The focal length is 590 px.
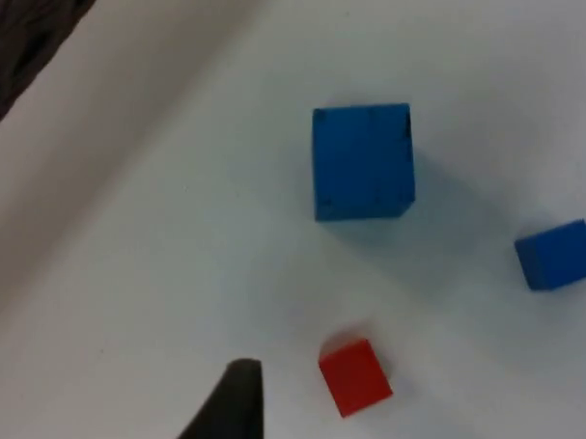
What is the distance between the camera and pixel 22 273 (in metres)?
0.332

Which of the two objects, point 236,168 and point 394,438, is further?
point 236,168

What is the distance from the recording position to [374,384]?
11.51 inches

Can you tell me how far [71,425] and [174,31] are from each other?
0.233 metres

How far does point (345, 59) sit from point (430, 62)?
0.164 feet

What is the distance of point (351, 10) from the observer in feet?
1.181

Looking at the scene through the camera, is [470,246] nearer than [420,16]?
Yes

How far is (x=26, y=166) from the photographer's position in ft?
1.126

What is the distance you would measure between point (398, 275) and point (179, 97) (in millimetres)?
164

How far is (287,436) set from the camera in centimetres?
31.3

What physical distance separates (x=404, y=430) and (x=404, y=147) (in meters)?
0.150

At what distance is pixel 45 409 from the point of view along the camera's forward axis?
1.040 ft

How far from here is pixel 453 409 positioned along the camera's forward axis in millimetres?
315

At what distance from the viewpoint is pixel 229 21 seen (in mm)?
359

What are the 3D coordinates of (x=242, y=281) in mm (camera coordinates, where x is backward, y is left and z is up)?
(-329, 28, -35)

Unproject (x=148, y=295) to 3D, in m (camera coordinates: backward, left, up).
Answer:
(-0.328, 0.081, -0.043)

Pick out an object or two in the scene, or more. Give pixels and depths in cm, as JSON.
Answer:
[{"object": "large blue block", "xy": [363, 161], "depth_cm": 29.0}, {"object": "small red block", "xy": [355, 377], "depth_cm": 29.3}, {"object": "small blue block", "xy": [558, 254], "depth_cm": 30.3}]

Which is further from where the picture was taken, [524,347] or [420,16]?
[420,16]
